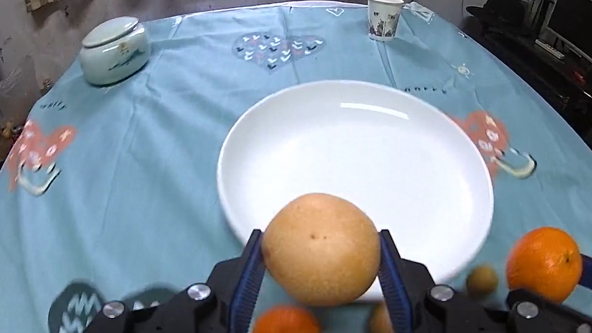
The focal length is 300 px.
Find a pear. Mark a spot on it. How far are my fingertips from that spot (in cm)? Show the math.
Where the fingertips would meet: at (318, 237), depth ≈ 13.1 cm
Pear: at (320, 249), depth ≈ 9.7 cm
Forward = object depth - fingertip depth = 9.7 - 13.1 = -3.4 cm
Right of the fingertips ≈ 0.1 cm
Down from the fingertips ≈ -0.5 cm
Straight-line distance = √(forward² + right² + down²) = √((-3.4)² + 0.1² + (-0.5)²) = 3.4 cm
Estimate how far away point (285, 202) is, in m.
0.261
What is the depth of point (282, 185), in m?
0.273
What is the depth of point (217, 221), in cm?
24.6
